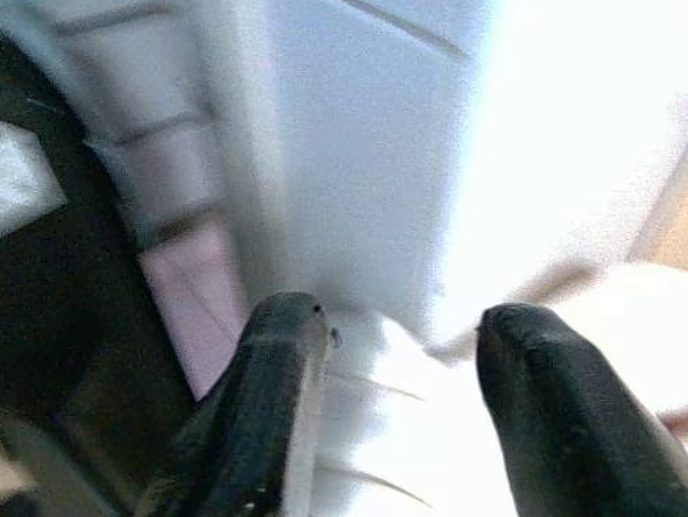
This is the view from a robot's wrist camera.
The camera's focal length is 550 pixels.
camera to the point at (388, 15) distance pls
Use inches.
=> Around 7.9 in.
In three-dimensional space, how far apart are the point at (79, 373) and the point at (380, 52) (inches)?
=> That's roughly 11.9 in.
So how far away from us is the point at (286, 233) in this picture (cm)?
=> About 36.5 cm from the camera.
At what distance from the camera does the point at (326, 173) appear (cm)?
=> About 29.4 cm.
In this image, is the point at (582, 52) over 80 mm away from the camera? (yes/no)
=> Yes
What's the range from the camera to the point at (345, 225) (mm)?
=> Its depth is about 309 mm.
